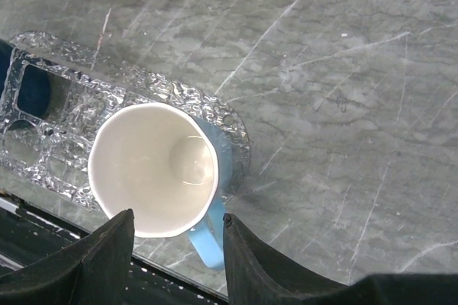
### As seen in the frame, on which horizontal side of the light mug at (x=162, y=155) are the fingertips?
Right.

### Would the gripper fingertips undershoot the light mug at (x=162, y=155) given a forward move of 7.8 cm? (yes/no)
Yes.

